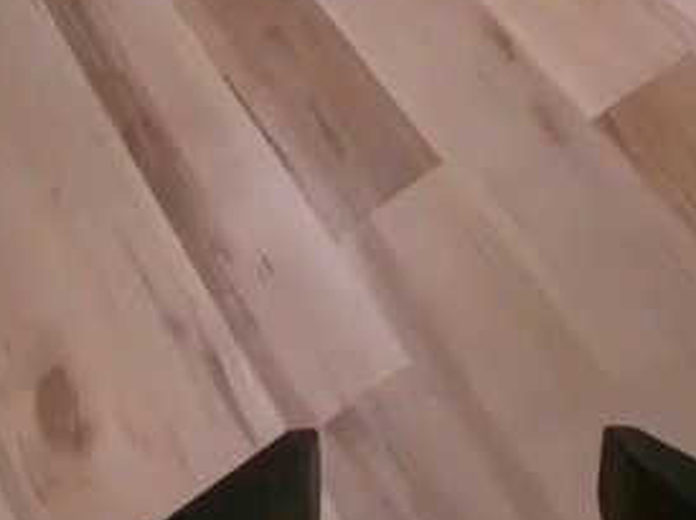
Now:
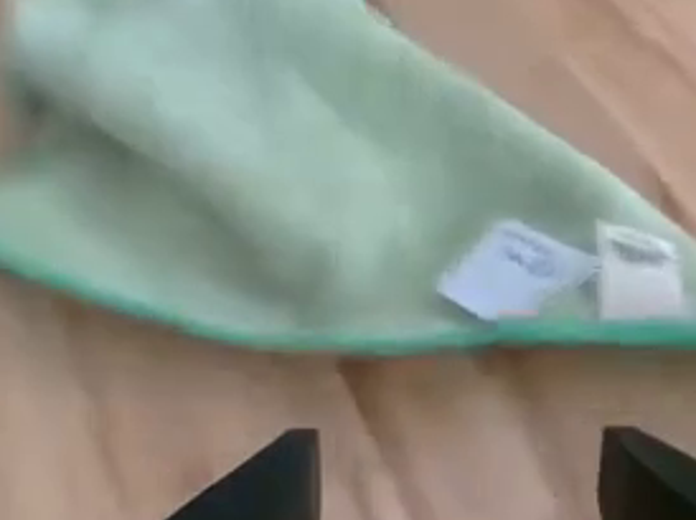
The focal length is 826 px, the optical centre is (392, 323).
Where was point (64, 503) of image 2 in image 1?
out of view
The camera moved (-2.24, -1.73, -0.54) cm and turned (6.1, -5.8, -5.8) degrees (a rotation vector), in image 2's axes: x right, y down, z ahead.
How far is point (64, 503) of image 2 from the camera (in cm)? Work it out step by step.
Same point in image 1: out of view, so can't triangulate
Depth by eye ≈ 30.8 cm
